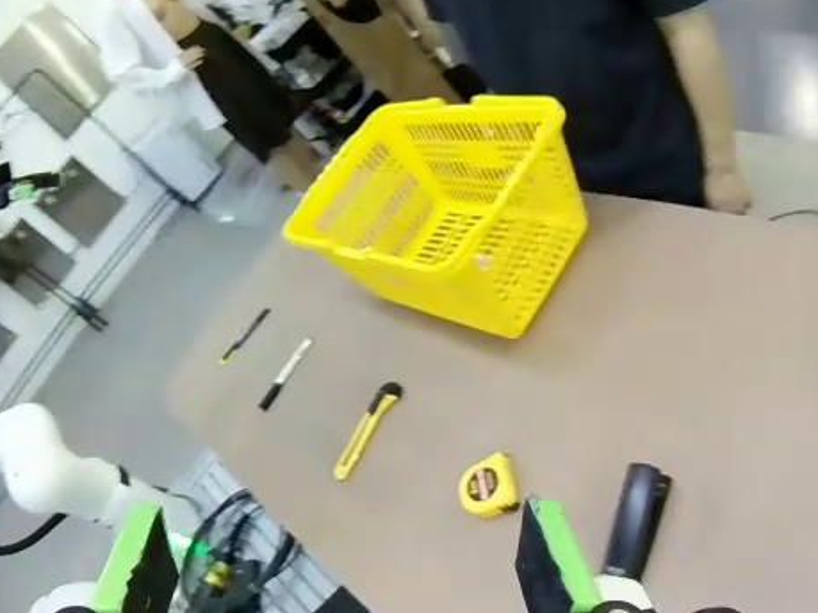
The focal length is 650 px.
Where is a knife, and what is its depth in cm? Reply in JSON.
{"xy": [368, 432], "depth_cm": 82.7}
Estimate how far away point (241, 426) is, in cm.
102.5
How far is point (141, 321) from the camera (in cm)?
391.9
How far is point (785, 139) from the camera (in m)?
1.694
